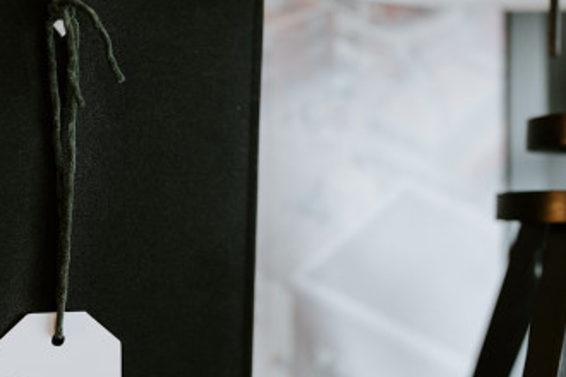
Q: For this photo, is the spot at pixel x=410, y=108 or the spot at pixel x=55, y=365 closer to the camera?
A: The spot at pixel x=55, y=365
Q: Which is the more distant of the spot at pixel x=436, y=108 and the spot at pixel x=23, y=287?
A: The spot at pixel x=436, y=108
Q: Under 9in from the camera, the green twine loop? Write 1 for yes and 0 for no.
A: 0
